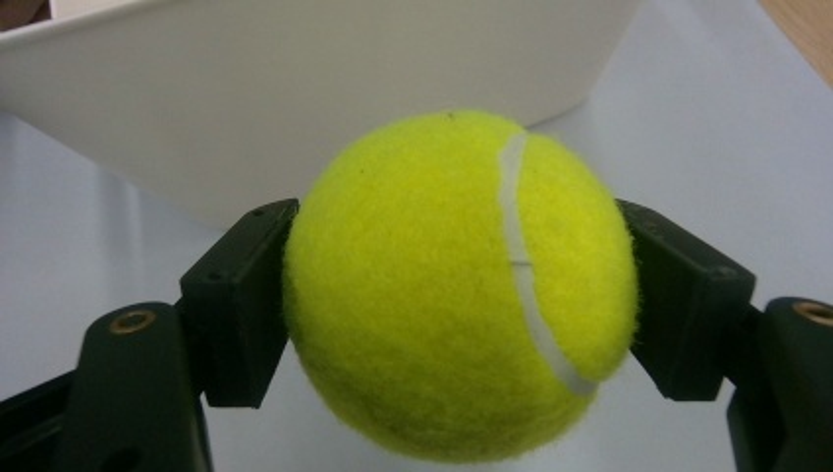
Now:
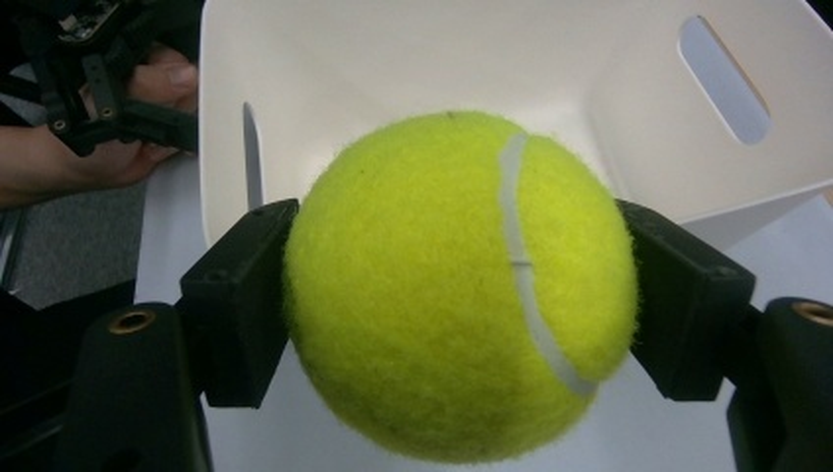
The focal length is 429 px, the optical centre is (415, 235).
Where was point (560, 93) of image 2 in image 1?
out of view
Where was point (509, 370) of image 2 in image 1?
moved
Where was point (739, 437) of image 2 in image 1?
on the gripper
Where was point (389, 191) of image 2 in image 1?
moved
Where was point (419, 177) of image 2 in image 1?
moved
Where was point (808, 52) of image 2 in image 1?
out of view
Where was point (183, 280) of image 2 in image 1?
on the gripper
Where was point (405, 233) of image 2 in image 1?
moved
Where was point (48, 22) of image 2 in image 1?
out of view
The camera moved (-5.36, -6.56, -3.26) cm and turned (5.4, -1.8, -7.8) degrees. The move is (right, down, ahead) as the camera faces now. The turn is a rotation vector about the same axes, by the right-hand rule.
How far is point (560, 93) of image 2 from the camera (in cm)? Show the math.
Match in image 1: out of view, so can't triangulate
Depth by eye ≈ 33.4 cm
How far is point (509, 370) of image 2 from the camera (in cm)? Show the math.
Match in image 1: it moved, so can't triangulate
Depth by eye ≈ 6.7 cm
